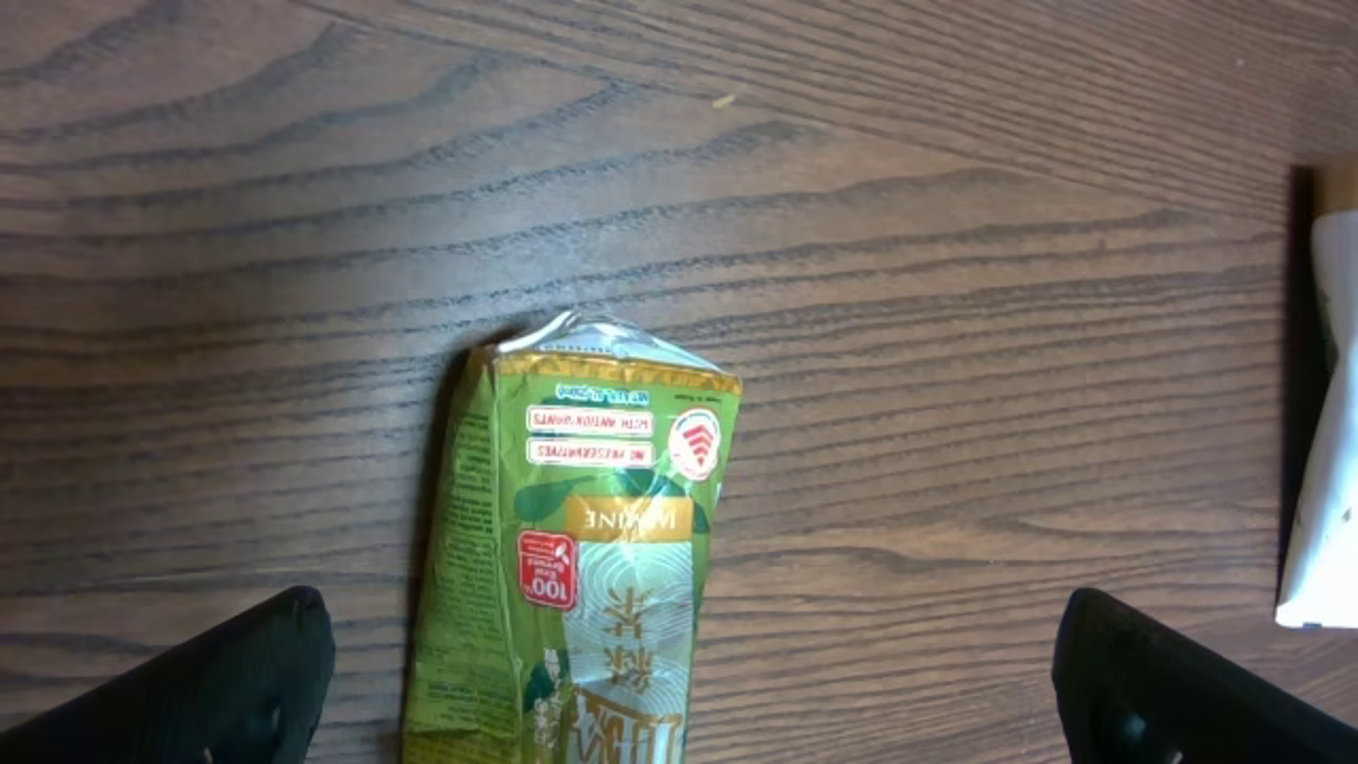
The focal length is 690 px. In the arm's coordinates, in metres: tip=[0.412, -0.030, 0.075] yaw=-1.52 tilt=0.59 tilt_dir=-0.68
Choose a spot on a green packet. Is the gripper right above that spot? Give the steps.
Green packet: at (590, 425)
Going straight down, the gripper lands at: (593, 556)
Gap right in the image ≈ -0.001 m
Gap up in the image ≈ 0.025 m
Image right, in the arm's axes = (cos(yaw), sin(yaw)) = (cos(-1.52), sin(-1.52)) = (0.051, -0.999)
Image up, in the arm's axes = (-sin(yaw), cos(yaw)) = (0.999, 0.051)
Move = gap right × image right + gap up × image up = -0.001 × (0.051, -0.999) + 0.025 × (0.999, 0.051) = (0.025, 0.002) m
Goal = tip + move = (0.412, -0.030) + (0.025, 0.002) = (0.437, -0.028) m
Length of the move = √(0.025² + 0.002²) = 0.025 m
Lined up (within 0.02 m)? 0.025 ≥ 0.02, so no
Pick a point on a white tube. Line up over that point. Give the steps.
White tube: at (1318, 597)
Going straight down, the gripper lands at: (593, 556)
Gap right in the image ≈ 0.385 m
Gap up in the image ≈ -0.075 m
Image right, in the arm's axes = (cos(yaw), sin(yaw)) = (cos(-1.52), sin(-1.52)) = (0.051, -0.999)
Image up, in the arm's axes = (-sin(yaw), cos(yaw)) = (0.999, 0.051)
Move = gap right × image right + gap up × image up = 0.385 × (0.051, -0.999) + (-0.075) × (0.999, 0.051) = (-0.055, -0.388) m
Goal = tip + move = (0.412, -0.030) + (-0.055, -0.388) = (0.357, -0.418) m
Length of the move = √((-0.055)² + (-0.388)²) = 0.392 m
Lined up before moving (within 0.02 m)? 0.392 ≥ 0.02, so no
